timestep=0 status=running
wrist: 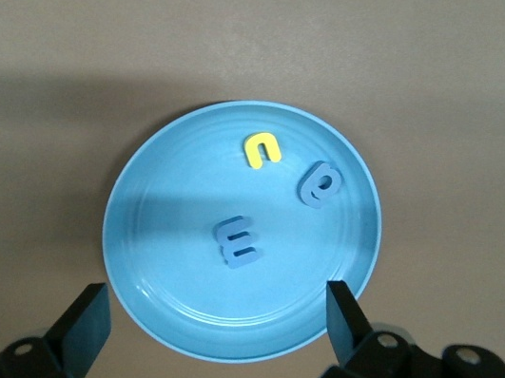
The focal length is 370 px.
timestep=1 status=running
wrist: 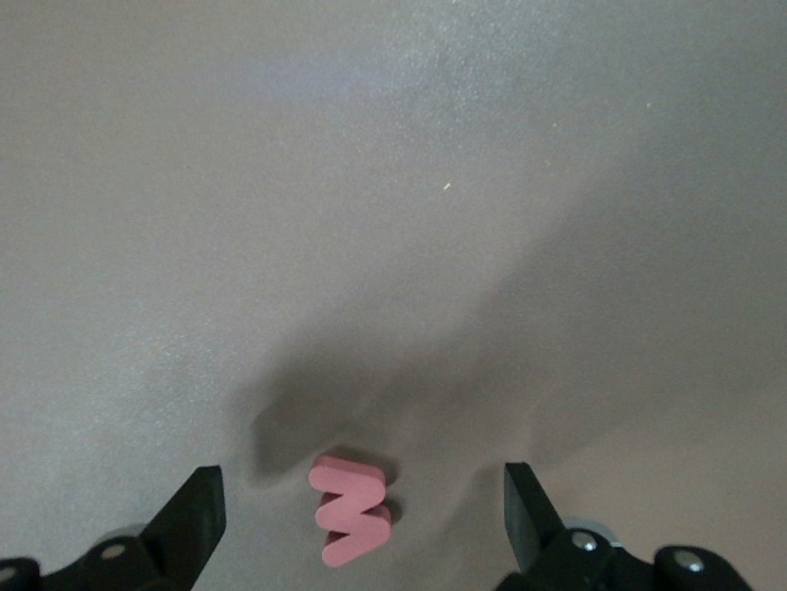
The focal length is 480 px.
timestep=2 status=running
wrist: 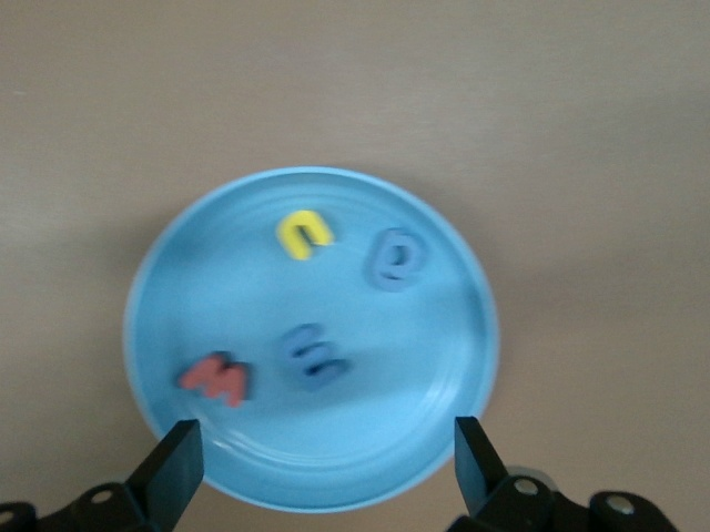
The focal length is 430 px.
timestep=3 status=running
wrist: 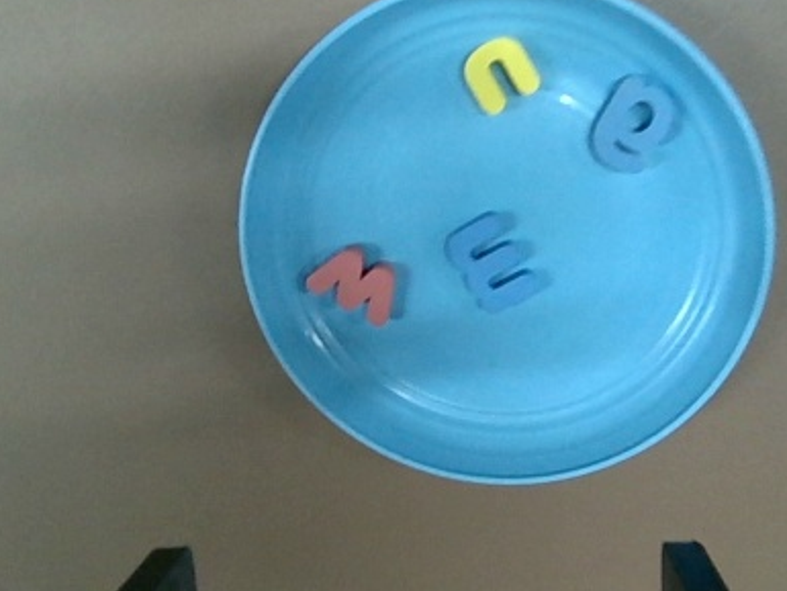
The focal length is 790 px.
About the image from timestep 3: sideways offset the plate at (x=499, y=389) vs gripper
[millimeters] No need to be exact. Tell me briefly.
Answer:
Roughly 19 mm to the right.
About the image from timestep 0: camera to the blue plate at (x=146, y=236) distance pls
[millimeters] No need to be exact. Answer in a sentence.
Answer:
It's 265 mm away.
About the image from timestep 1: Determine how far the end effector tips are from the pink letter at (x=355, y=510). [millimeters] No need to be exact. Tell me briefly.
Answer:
Something like 13 mm.
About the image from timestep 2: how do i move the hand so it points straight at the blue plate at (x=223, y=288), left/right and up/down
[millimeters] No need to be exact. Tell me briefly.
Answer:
Approximately 64 mm to the left and 39 mm up.
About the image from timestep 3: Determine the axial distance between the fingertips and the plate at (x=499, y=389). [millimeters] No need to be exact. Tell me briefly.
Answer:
Close to 165 mm.
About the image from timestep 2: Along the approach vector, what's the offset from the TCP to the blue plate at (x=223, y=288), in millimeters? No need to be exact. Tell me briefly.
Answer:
Approximately 84 mm.
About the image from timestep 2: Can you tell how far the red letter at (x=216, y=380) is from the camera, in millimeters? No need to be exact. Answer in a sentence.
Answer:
I'd say 247 mm.
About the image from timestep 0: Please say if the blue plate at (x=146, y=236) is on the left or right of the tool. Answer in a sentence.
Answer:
I'd say left.
